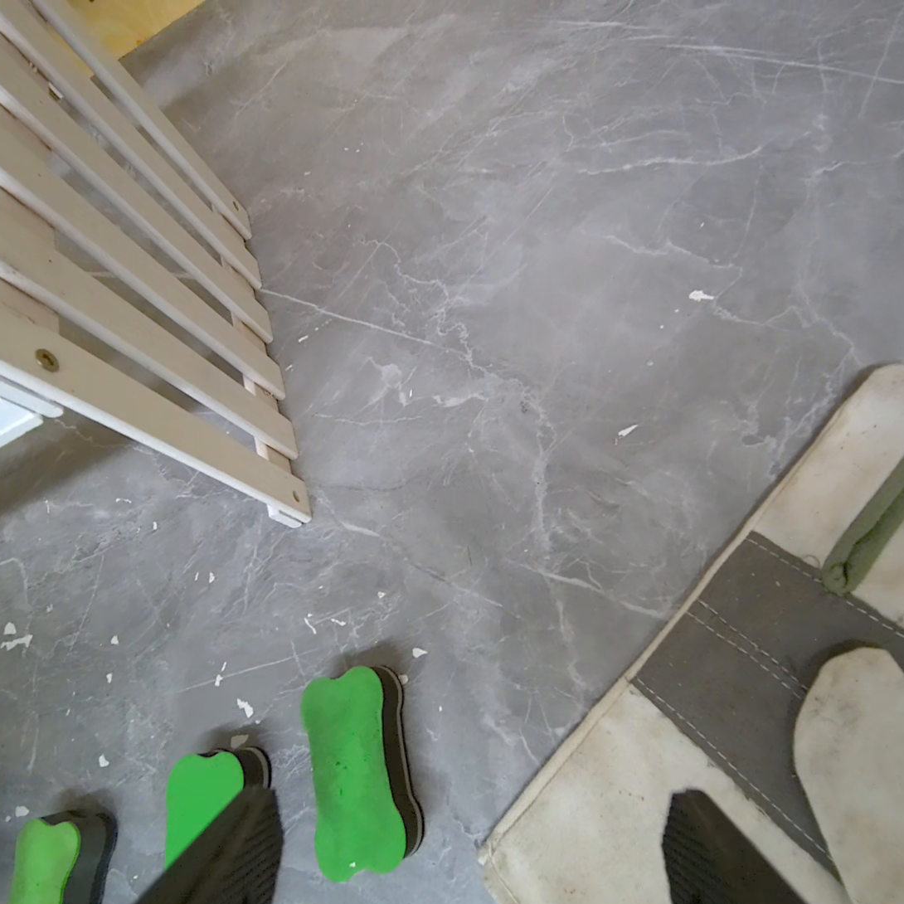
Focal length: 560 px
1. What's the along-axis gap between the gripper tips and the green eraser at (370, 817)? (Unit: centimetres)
8.0 centimetres
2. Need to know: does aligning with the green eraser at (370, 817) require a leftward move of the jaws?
yes
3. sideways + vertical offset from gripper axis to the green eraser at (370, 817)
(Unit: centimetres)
3.6 centimetres left / 11.0 centimetres down
